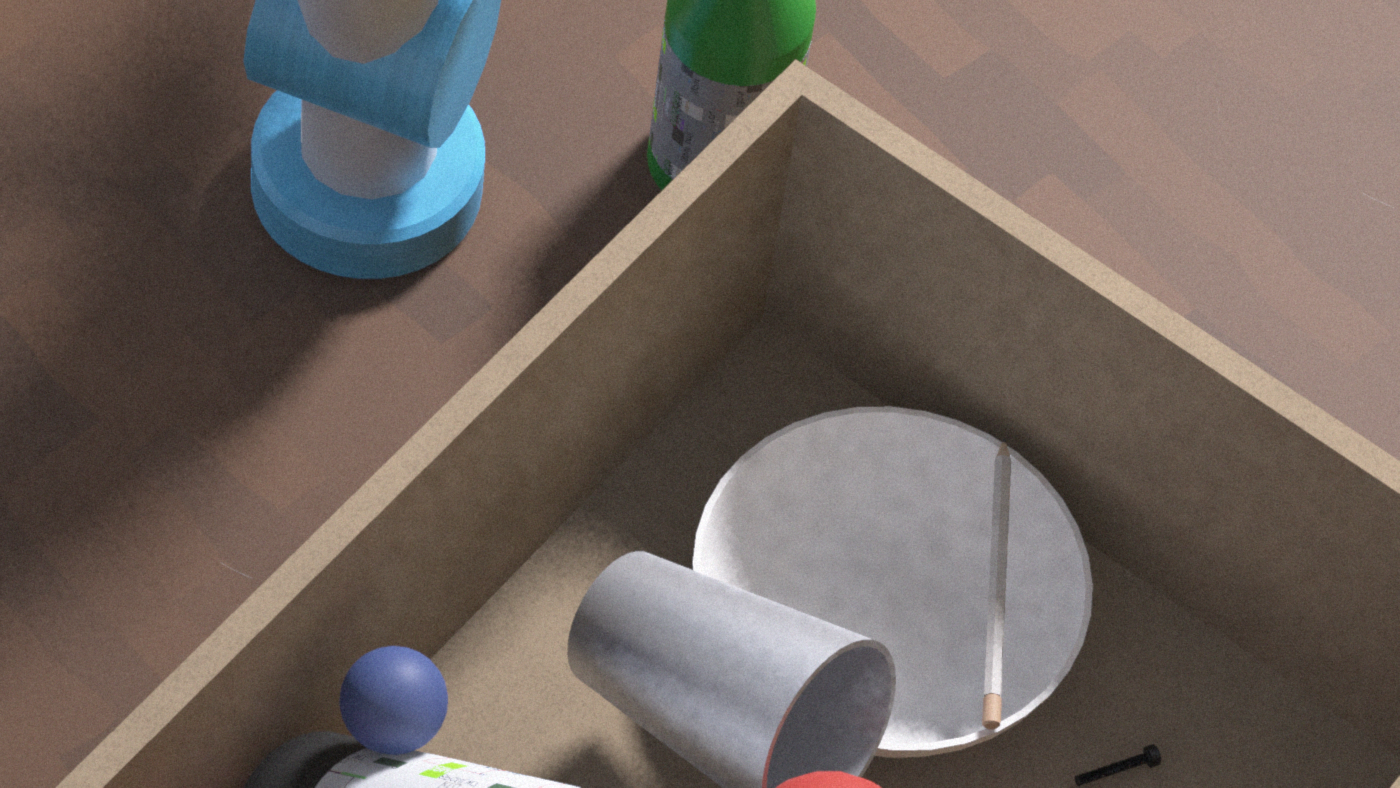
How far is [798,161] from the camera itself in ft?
6.276

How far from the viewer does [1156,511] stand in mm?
1913

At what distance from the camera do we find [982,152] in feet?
6.836

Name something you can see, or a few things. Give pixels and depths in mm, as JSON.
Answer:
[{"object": "cup", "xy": [731, 674], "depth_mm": 1773}, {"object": "pencil", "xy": [997, 590], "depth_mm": 1877}]

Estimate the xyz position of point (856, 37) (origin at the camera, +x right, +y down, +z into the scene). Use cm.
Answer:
(7.4, -16.9, 211.5)

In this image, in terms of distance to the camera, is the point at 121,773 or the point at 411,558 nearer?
the point at 121,773

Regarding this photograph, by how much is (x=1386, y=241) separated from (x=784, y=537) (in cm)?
34.1

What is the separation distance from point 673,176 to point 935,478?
0.199 metres

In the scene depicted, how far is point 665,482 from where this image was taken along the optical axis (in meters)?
1.963

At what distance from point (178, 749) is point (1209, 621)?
0.484 metres

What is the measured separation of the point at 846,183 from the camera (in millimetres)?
1900

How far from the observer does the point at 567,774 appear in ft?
6.161

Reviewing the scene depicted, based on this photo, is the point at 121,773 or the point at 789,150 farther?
the point at 789,150

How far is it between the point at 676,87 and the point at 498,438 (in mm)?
247

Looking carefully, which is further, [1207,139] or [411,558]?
[1207,139]

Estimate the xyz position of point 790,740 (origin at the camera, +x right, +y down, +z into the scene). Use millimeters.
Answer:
(37, 143, 1836)

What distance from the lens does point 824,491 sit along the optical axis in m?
1.947

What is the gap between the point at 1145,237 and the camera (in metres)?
2.064
